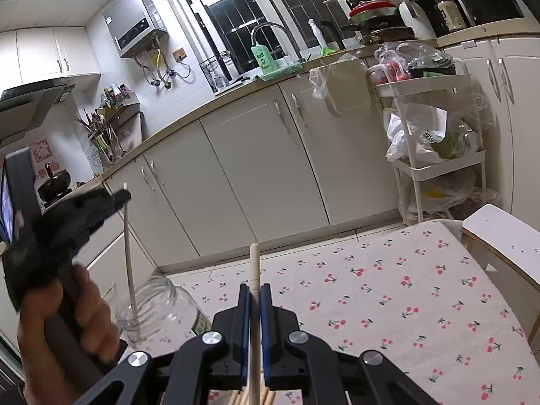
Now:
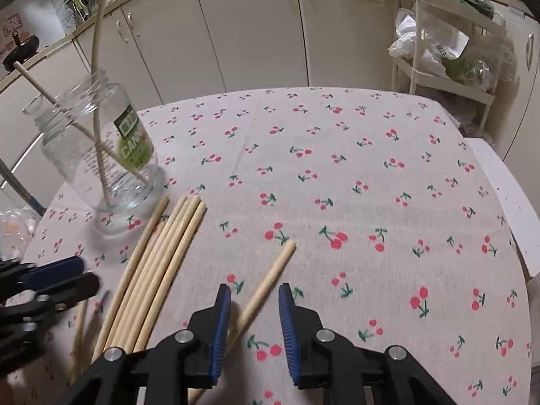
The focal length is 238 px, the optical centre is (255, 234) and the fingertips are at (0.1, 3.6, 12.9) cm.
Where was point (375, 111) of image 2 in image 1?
[390, 260]
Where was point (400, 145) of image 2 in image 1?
[414, 290]
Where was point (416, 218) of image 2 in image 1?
[430, 353]
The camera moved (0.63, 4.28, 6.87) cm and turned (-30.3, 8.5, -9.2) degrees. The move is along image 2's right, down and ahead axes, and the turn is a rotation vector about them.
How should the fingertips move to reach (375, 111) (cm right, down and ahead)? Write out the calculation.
In image 1: (390, 260)
Lens distortion: too large to triangulate
Estimated depth ≈ 20.1 cm
Right of the camera ≈ 12.6 cm
Down from the camera ≈ -12.9 cm
From the fingertips = (right, down, depth) − fingertips = (12.6, -12.9, 20.1) − (0.1, 3.6, 12.9) = (12.5, -16.5, 7.2) cm
If I closed now, would that point be between the fingertips? no
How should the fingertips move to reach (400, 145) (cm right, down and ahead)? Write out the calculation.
In image 1: (414, 290)
Lens distortion: too large to triangulate
Estimated depth ≈ 17.1 cm
Right of the camera ≈ 12.9 cm
Down from the camera ≈ -7.8 cm
From the fingertips = (right, down, depth) − fingertips = (12.9, -7.8, 17.1) − (0.1, 3.6, 12.9) = (12.8, -11.4, 4.2) cm
If I closed now, would that point be between the fingertips? no
